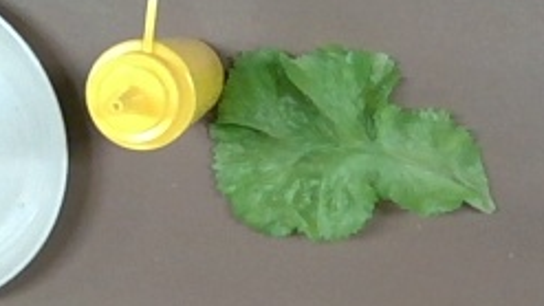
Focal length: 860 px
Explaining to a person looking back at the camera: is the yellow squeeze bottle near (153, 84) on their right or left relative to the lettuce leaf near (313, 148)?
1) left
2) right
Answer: 2
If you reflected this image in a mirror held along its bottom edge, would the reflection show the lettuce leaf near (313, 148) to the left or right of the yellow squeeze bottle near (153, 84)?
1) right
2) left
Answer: 1
